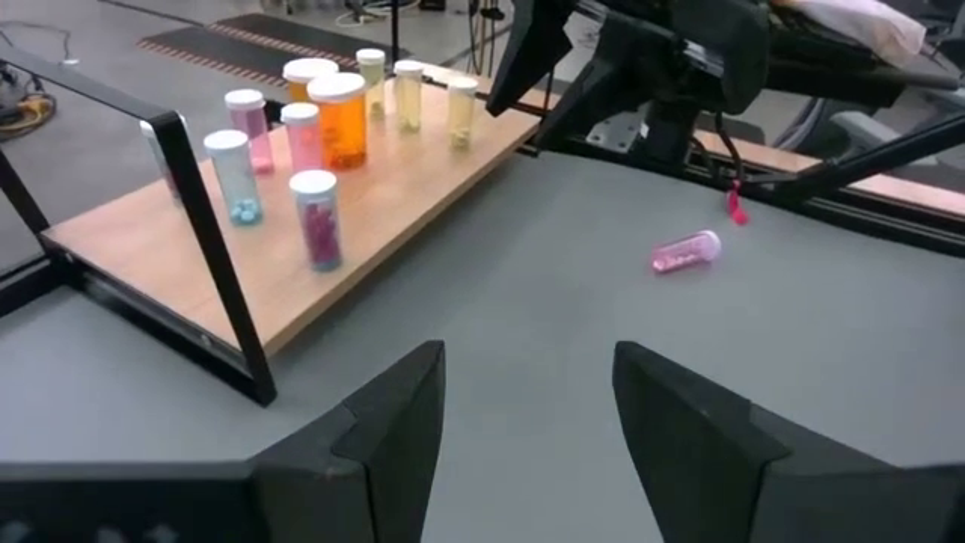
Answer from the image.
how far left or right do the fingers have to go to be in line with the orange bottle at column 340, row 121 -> Left: 12.8 centimeters.
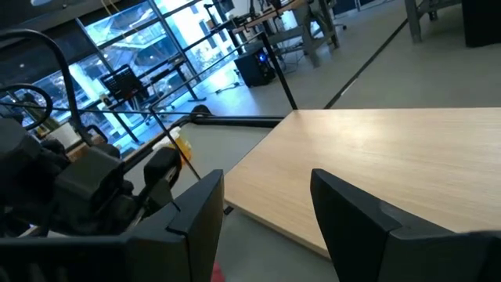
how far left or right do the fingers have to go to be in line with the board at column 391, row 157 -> Right: 11.2 centimeters.
